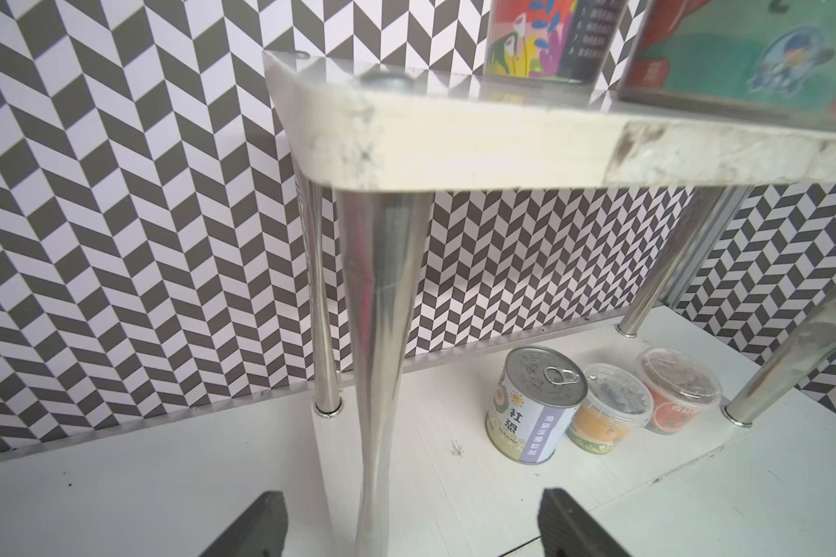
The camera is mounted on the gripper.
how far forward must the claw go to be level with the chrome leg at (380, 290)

Estimated 1.8 centimeters.

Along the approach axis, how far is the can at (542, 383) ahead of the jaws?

The can at (542, 383): 17.3 centimeters.

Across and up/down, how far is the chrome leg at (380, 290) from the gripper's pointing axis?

The gripper should go 0.4 centimeters left and 5.3 centimeters up.

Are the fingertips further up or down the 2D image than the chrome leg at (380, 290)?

The fingertips are further down in the 2D image.

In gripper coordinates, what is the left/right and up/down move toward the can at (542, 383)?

The in-plane displacement from the gripper axis to the can at (542, 383) amounts to 13.0 centimeters right and 9.8 centimeters down.

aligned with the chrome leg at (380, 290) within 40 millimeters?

No

